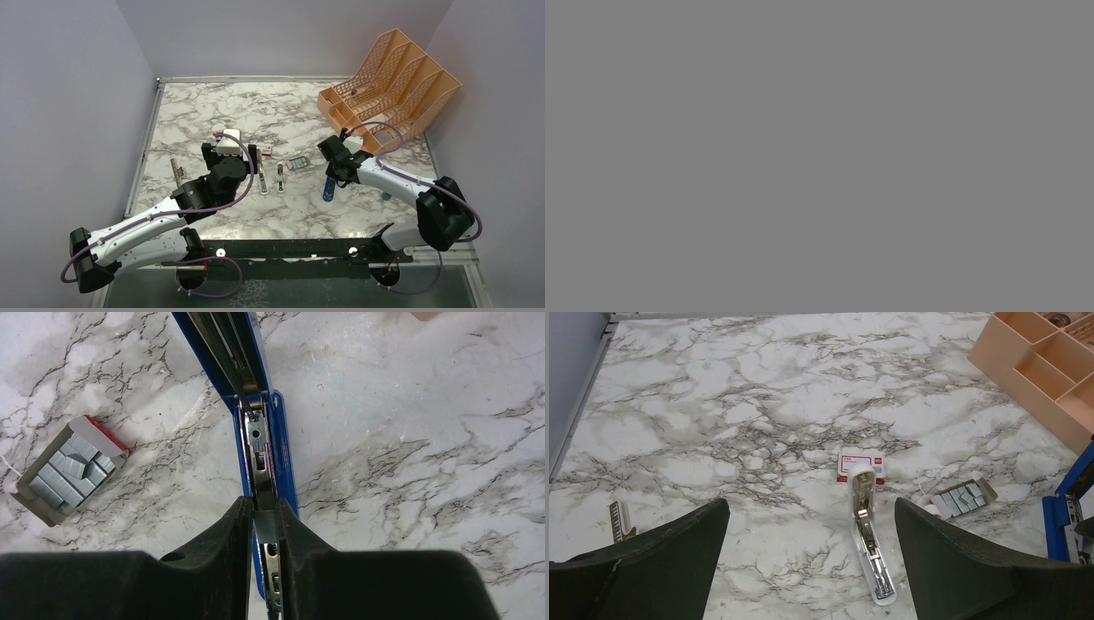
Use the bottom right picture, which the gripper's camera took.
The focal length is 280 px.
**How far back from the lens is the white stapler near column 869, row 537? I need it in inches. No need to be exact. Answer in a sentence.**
From the lens, the white stapler near column 869, row 537 is about 13 inches away.

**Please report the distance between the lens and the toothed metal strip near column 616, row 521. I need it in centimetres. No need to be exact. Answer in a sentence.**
The camera sees the toothed metal strip near column 616, row 521 at a depth of 37 centimetres.

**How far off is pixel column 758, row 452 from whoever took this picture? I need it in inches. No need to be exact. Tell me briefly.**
Pixel column 758, row 452 is at a depth of 17 inches.

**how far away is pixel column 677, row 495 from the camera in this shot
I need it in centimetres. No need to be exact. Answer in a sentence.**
Pixel column 677, row 495 has a depth from the camera of 40 centimetres.

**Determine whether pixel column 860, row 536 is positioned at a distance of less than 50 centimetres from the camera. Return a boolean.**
true

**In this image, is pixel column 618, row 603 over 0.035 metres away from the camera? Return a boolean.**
true

